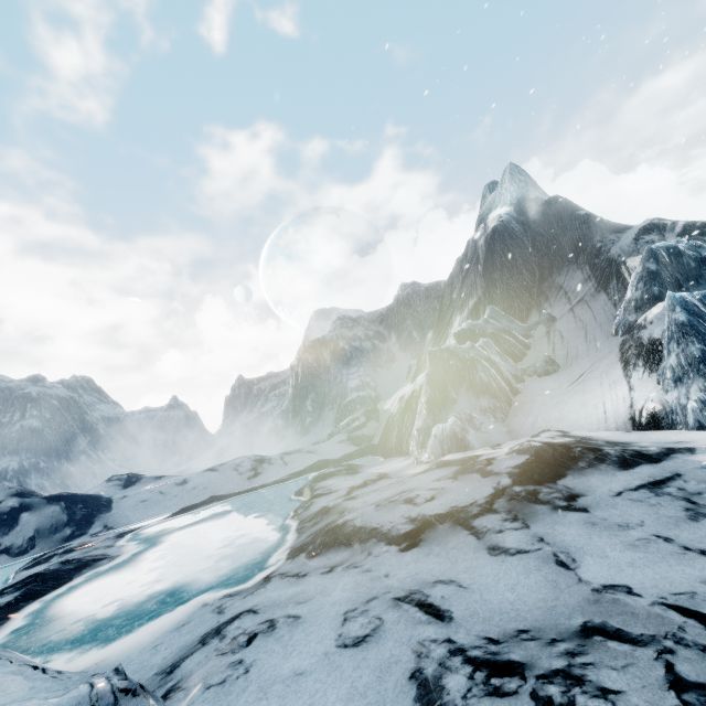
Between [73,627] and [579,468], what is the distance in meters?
16.6

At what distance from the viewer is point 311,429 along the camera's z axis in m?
63.7

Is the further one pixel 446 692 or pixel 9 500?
pixel 9 500

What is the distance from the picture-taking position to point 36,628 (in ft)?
38.4

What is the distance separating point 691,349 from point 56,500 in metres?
45.0

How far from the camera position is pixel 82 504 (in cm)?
3059

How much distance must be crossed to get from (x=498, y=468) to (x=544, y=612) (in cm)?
691

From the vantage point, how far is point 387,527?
10.2 meters

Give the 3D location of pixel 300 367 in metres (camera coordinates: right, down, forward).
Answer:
(-10.99, 3.12, 74.06)

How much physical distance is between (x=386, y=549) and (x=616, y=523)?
5.18 m

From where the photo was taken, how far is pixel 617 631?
14.3 ft

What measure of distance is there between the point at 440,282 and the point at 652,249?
183 feet

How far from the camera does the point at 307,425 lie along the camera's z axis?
212ft

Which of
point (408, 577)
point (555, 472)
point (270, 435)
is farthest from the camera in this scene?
point (270, 435)

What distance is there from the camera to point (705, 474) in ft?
28.8

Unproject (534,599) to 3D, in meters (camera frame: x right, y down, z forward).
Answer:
(2.93, 3.98, 5.70)

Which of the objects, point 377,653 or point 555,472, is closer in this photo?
point 377,653

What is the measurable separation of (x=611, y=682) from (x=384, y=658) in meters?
2.86

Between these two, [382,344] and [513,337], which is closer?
[513,337]

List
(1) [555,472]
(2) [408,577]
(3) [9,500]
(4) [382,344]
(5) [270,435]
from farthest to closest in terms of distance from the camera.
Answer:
(4) [382,344], (5) [270,435], (3) [9,500], (1) [555,472], (2) [408,577]

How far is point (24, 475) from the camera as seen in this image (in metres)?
58.8

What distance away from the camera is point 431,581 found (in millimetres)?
7117

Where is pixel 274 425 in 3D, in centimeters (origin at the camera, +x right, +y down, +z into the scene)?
(-1556, 1425, 6962)
